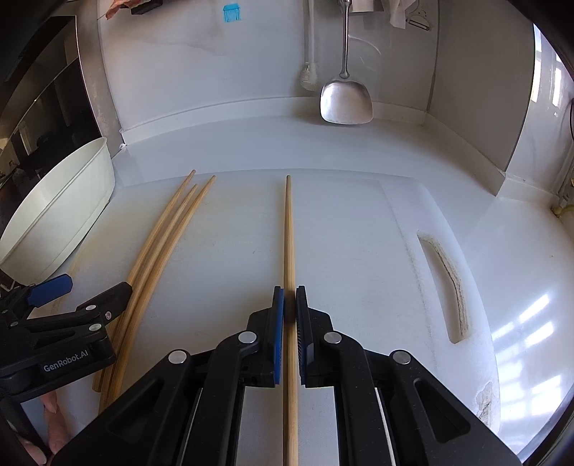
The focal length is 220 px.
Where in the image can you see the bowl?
(61, 208)

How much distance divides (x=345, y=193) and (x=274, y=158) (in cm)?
11.3

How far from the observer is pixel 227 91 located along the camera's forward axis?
361 mm

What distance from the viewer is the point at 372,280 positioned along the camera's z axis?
13.7 cm

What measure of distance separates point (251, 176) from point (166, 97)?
1.189 feet

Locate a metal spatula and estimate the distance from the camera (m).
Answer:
(346, 100), 0.309 m

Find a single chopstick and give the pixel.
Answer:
(289,233)

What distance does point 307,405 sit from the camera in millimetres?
91

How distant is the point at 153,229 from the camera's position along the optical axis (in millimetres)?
167

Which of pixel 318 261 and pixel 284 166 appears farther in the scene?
pixel 284 166

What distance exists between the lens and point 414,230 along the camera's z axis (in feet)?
0.543

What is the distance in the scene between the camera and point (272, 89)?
36.5 centimetres

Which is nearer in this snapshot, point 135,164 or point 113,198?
point 113,198

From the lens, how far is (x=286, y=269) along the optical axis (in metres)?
0.142

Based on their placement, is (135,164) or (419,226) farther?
(135,164)

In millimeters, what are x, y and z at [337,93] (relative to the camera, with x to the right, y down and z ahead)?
(83, -255, 303)

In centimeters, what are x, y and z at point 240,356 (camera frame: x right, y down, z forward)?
(-1.6, 3.6, 6.4)

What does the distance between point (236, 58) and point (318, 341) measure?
1.559ft

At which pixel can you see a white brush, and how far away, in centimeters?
(310, 77), 33.1 centimeters

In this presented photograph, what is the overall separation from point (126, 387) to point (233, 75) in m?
0.495

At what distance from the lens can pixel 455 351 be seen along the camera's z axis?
0.099 metres
